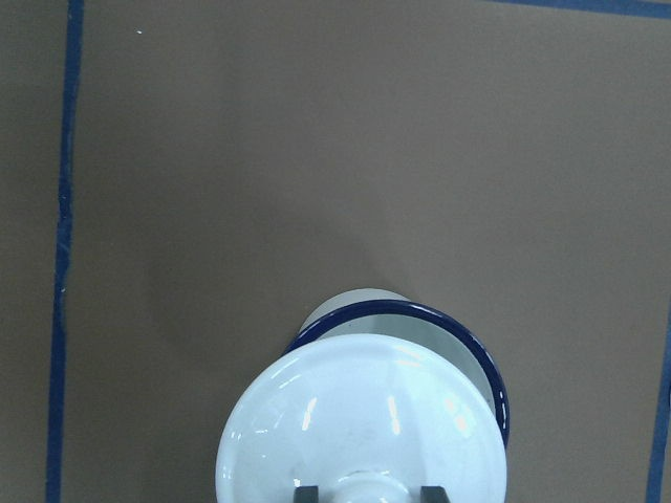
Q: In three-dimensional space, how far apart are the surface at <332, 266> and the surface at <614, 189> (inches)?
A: 7.3 inches
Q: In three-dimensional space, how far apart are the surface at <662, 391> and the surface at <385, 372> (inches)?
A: 9.9 inches
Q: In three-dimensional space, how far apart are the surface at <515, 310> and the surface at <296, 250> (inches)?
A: 5.7 inches
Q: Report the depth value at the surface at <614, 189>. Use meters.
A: 0.309 meters
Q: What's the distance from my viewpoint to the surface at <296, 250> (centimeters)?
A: 30.8 centimeters
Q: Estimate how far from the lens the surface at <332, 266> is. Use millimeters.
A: 309 millimeters
